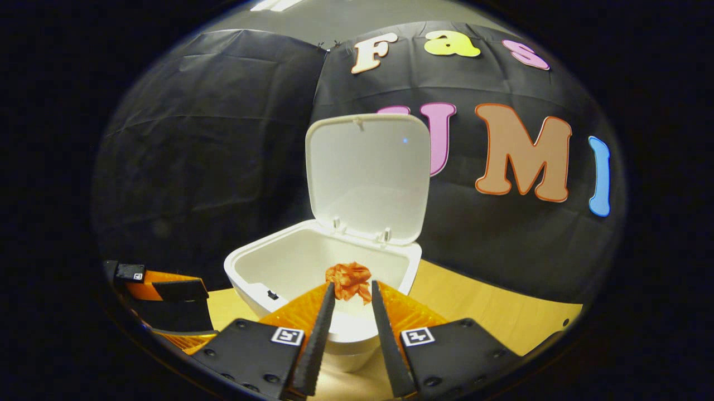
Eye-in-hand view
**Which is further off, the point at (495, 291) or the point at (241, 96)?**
point at (241, 96)

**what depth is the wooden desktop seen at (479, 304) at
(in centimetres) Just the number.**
36.4

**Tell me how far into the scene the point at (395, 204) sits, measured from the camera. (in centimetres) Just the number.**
22.8

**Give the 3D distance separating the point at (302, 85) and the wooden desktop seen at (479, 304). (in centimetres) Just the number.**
123.8

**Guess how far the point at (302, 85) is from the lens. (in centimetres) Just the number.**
67.3

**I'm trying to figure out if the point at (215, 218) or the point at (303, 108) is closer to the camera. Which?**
point at (303, 108)

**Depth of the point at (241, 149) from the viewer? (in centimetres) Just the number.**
85.4

